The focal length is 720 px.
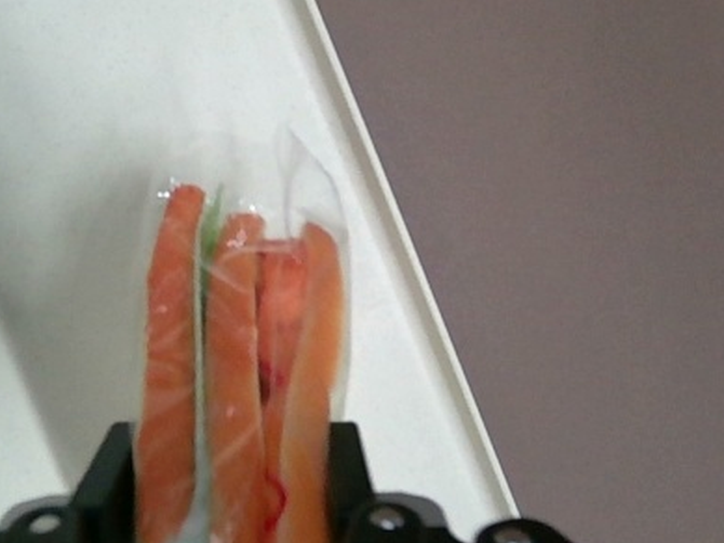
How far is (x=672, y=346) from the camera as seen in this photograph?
0.351 metres

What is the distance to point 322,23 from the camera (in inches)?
10.34

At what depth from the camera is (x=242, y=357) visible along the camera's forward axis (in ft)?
0.472

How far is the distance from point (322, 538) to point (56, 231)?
15.8cm

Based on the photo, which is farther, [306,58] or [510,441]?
[510,441]

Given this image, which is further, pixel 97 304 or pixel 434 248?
pixel 434 248

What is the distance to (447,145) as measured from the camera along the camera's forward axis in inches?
11.46

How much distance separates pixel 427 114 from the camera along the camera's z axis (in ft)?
0.937

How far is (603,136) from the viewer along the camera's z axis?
31.8 centimetres

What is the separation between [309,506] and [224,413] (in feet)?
0.076

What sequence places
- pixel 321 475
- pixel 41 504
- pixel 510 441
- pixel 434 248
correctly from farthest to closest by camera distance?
pixel 510 441, pixel 434 248, pixel 321 475, pixel 41 504

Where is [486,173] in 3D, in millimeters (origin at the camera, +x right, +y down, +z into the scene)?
(51, -41, 300)

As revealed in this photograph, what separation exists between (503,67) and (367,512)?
0.738 feet

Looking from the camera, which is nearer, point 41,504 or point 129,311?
point 41,504

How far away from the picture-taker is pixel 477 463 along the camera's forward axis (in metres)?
0.317

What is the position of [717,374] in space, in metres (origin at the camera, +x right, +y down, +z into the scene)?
(0.167, 0.048, 0.363)

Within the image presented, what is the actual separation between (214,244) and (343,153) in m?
0.126

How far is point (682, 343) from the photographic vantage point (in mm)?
352

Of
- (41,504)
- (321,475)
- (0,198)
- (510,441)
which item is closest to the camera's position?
(41,504)

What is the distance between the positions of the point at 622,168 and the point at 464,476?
0.150 m

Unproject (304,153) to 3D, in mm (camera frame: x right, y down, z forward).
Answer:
(-22, -45, 268)

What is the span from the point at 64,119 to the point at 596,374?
0.819 ft

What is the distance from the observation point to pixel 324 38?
26.2 cm
